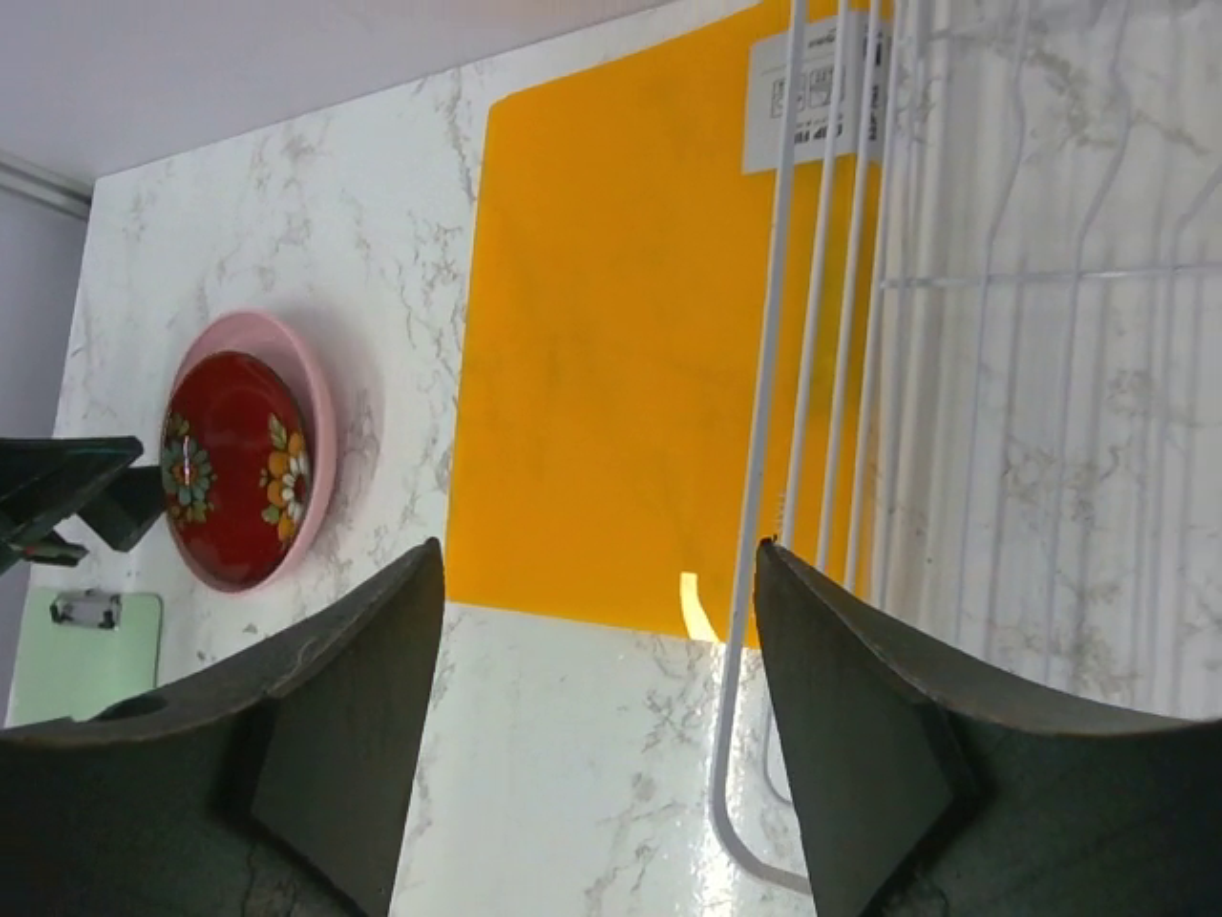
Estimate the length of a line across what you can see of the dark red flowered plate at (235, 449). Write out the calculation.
Actual size ~ 16.4 cm
Edge pixels: (235, 352), (235, 591)
Size in the image = 591 - 352 = 239 px
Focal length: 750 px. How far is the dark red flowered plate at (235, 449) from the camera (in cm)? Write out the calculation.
Distance = focal length * actual size / size in the image = 750 * 16.4 / 239 = 51.5 cm
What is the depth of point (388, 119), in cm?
52.4
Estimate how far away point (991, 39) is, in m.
0.33
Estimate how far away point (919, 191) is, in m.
0.33
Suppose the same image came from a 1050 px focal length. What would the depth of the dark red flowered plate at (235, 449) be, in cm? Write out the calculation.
Distance = focal length * actual size / size in the image = 1050 * 16.4 / 239 = 72.1 cm
